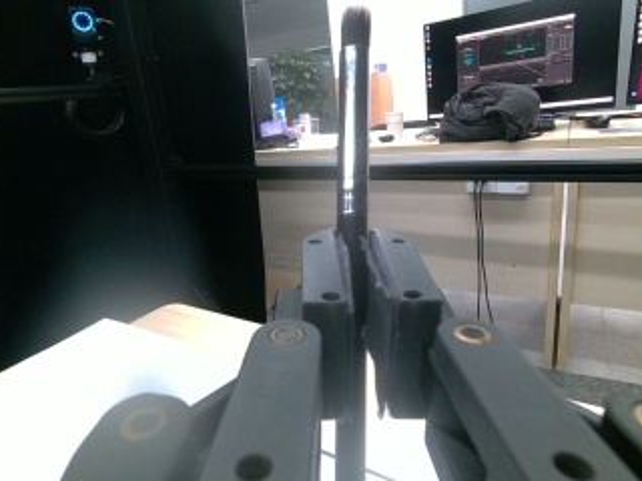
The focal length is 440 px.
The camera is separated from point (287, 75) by 391cm.
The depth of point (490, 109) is 121cm.
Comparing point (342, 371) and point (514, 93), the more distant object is point (514, 93).
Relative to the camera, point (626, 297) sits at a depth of 125cm.
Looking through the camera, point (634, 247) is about 120cm away.
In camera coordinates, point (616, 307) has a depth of 128cm.
